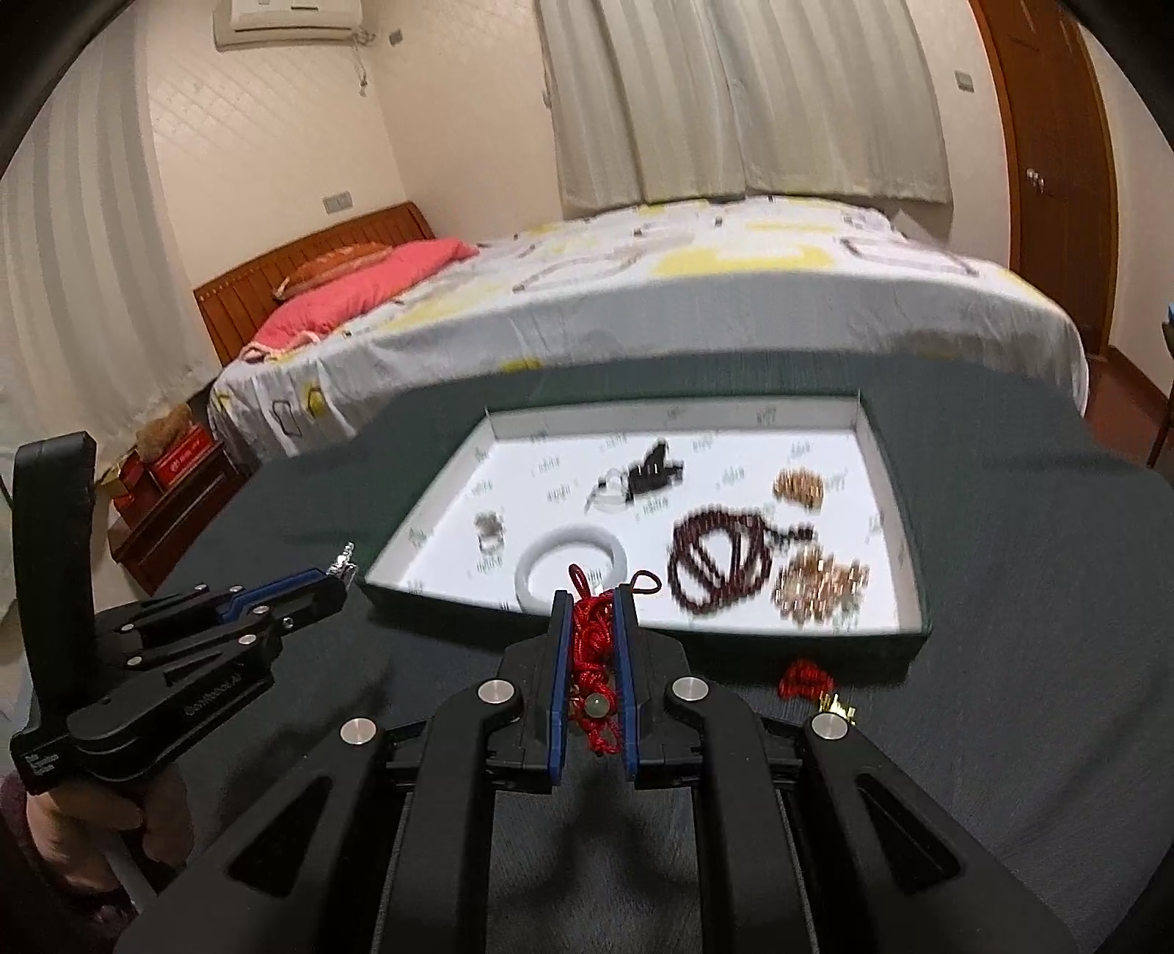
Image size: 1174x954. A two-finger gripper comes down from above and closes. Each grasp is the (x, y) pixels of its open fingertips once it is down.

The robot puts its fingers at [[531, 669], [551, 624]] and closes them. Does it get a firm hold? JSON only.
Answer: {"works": false, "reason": "off_balance"}

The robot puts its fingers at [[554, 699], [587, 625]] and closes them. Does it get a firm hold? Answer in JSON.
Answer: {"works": false, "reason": "slips"}

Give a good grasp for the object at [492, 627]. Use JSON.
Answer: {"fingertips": [[451, 594], [456, 658]]}

